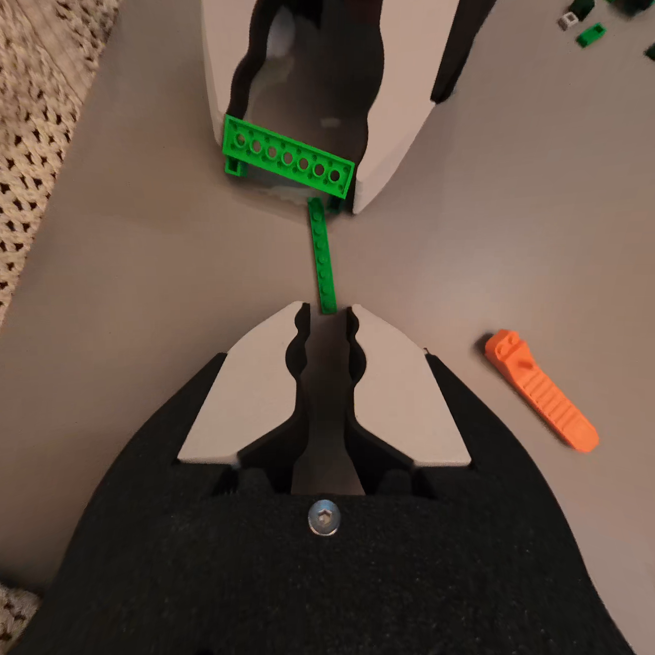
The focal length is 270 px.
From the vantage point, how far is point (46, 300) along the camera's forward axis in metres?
0.142

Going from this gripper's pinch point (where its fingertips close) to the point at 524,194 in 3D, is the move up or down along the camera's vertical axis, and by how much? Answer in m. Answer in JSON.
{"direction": "up", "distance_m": 0.068}

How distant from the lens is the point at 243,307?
0.478 ft

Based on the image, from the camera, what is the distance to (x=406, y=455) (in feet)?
0.208

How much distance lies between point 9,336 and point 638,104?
38.1 cm

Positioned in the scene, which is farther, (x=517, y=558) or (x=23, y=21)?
(x=23, y=21)

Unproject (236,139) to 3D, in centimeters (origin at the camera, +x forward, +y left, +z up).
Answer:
(13.2, 4.3, 9.0)

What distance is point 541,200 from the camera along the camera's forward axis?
0.159 metres

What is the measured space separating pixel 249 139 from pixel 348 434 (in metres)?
0.139

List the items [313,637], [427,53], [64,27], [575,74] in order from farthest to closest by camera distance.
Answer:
[575,74], [64,27], [427,53], [313,637]

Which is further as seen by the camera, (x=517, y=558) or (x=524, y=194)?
(x=524, y=194)

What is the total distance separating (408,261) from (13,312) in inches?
8.17

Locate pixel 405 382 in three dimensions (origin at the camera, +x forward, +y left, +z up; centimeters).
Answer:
(8.3, -2.3, -1.7)

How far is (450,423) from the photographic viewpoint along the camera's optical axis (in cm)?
7.1

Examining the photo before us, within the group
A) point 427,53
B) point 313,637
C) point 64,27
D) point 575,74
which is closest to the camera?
point 313,637

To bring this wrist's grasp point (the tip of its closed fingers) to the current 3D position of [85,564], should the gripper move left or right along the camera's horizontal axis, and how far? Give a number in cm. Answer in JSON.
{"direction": "left", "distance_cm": 4.1}

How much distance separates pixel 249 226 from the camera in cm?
15.1

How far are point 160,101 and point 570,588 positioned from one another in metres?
0.246

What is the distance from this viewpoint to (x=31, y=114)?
13.8 centimetres

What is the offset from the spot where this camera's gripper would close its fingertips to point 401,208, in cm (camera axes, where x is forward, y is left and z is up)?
(1.2, -4.2, 5.8)

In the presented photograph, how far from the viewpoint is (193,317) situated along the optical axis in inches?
5.67

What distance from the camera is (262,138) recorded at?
13.0cm

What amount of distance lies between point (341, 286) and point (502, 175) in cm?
11.6

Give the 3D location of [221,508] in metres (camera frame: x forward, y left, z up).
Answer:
(0.050, 0.019, -0.033)

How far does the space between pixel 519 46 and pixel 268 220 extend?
0.191 m

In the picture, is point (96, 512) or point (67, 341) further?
point (67, 341)

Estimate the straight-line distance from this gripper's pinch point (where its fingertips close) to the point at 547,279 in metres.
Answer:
0.124
